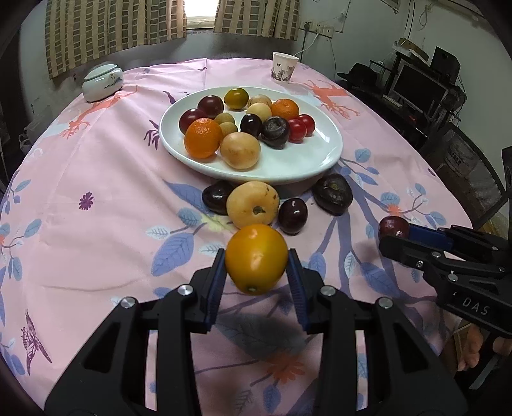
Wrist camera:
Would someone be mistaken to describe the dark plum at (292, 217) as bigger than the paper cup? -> yes
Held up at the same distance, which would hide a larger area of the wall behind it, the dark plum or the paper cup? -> the paper cup
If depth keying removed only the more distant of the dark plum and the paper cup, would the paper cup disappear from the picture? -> yes
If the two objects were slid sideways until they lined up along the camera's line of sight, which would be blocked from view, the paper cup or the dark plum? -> the paper cup
